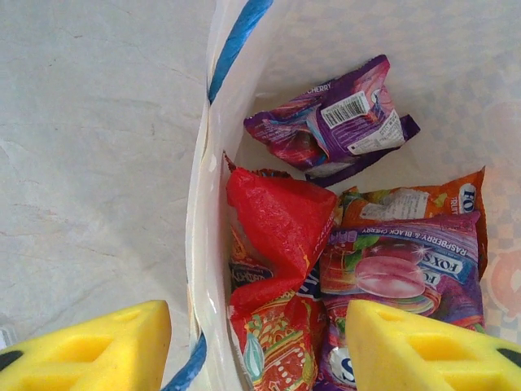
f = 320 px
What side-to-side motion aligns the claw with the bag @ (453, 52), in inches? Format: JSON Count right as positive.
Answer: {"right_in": 5.1}
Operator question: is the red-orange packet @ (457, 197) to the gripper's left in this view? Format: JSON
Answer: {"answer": false}
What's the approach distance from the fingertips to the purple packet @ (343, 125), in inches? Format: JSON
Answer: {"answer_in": 7.4}
